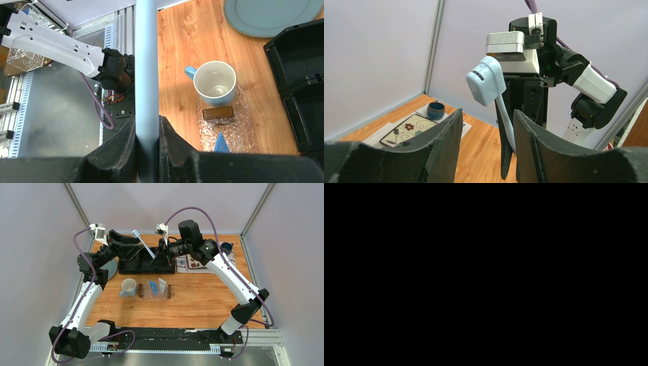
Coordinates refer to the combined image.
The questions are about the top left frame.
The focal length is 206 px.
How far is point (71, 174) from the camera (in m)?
0.033
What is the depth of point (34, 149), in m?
0.681
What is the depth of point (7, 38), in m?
0.369
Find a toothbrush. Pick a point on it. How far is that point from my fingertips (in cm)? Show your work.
Where the fingertips would meet: at (139, 121), depth ≈ 14.9 cm
Toothbrush: at (145, 54), depth ≈ 10.6 cm
Ahead = object depth - fingertip depth = 10.6 - 14.9 = -4.3 cm
Right of the fingertips ≈ 0.5 cm
Down from the fingertips ≈ -4.0 cm
Straight-line distance = √(ahead² + right² + down²) = √((-4.3)² + 0.5² + (-4.0)²) = 5.9 cm
